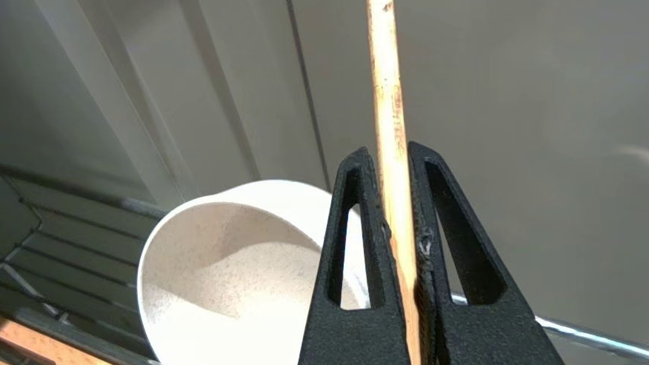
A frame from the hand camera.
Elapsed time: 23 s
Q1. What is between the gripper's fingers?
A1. A thin wooden stick

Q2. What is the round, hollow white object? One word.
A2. Cup

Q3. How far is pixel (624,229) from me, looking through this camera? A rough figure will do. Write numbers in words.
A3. Twenty-eight centimetres

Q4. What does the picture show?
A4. A black gripper holds a thin wooden stick beside a white cup-like container, with a metal wire rack and a grey surface behind.

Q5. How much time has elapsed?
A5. 23 seconds have elapsed.

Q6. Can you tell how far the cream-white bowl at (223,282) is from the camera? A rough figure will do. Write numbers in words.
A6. Twenty-seven centimetres

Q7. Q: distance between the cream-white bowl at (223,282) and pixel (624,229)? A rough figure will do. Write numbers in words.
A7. Twenty-four centimetres

